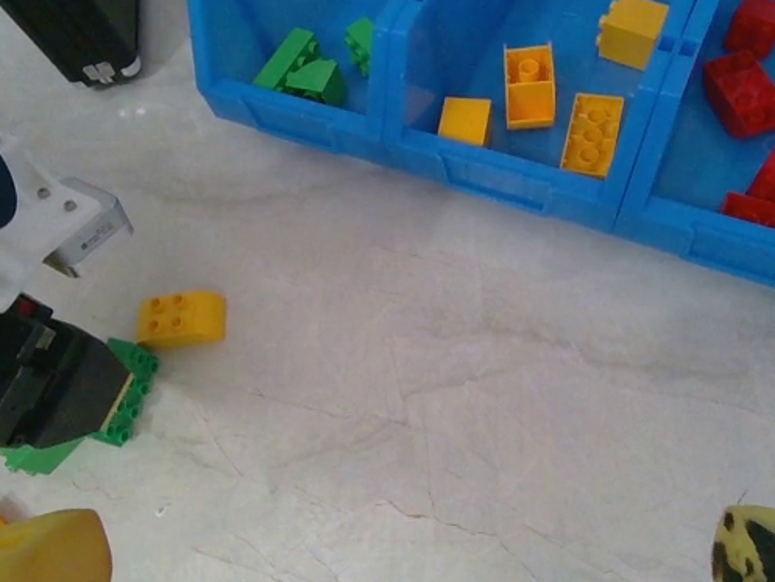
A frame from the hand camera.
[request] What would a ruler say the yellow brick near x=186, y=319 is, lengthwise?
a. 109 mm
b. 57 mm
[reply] b. 57 mm
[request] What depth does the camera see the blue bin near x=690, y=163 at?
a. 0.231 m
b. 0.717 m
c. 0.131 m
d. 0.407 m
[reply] d. 0.407 m
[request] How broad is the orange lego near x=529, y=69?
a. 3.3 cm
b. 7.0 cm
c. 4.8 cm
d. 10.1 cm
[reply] a. 3.3 cm
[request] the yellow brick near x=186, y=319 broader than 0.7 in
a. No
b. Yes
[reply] b. Yes
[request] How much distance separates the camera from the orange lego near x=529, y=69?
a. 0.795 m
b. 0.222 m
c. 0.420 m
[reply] c. 0.420 m
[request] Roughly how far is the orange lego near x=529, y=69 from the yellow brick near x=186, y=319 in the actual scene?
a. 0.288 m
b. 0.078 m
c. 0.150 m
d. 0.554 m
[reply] a. 0.288 m
